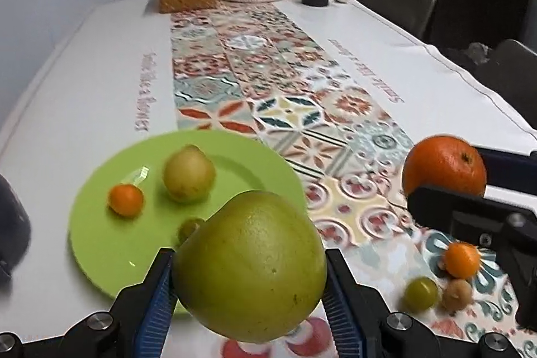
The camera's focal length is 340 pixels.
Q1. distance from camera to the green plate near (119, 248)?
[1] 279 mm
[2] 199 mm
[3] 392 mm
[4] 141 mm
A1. [1]

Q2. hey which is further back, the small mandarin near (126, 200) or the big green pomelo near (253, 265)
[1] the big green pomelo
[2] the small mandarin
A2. [2]

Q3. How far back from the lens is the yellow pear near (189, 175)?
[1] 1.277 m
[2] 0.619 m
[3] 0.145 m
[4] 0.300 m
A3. [4]

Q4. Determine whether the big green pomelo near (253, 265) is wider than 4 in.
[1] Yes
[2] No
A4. [2]

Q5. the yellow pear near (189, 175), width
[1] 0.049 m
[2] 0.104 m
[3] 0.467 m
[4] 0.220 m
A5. [1]

